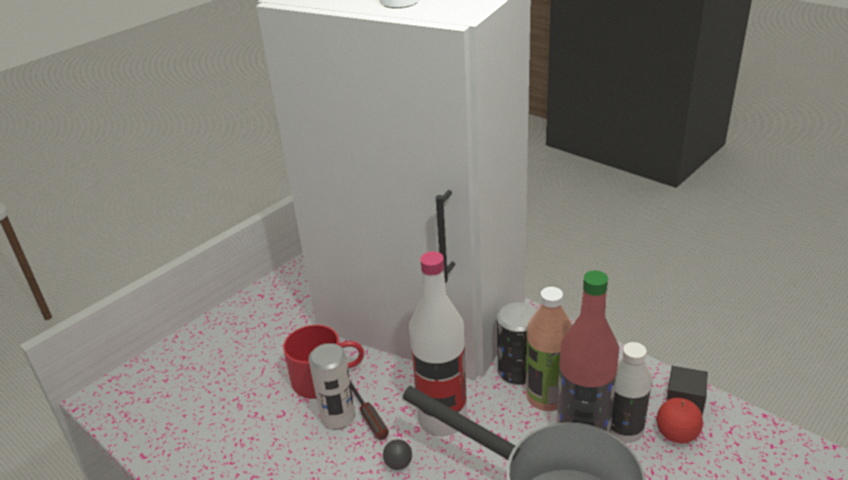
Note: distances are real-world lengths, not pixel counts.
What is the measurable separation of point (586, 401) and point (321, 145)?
511mm

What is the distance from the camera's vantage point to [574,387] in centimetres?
100.5

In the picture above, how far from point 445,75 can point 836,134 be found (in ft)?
10.270

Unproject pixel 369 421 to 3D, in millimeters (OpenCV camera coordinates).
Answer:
(-82, 272, 1143)

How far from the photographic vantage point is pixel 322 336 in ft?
4.091

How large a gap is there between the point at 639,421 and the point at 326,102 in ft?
2.057

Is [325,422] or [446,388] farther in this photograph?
[325,422]

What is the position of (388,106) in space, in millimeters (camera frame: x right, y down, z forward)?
(-47, -176, 1002)

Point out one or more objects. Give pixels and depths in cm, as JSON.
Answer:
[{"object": "block", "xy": [688, 385], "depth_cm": 111.6}, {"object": "can", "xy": [332, 386], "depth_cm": 109.9}]

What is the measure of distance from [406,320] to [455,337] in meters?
0.196

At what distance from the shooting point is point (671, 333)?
8.045 ft

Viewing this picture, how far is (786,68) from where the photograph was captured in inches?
160.29

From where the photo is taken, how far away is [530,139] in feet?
11.783

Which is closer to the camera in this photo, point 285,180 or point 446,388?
point 446,388

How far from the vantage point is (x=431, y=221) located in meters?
1.077

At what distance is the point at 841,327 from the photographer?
2427 millimetres

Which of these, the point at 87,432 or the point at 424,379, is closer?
the point at 424,379

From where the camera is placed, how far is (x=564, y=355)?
99.5cm
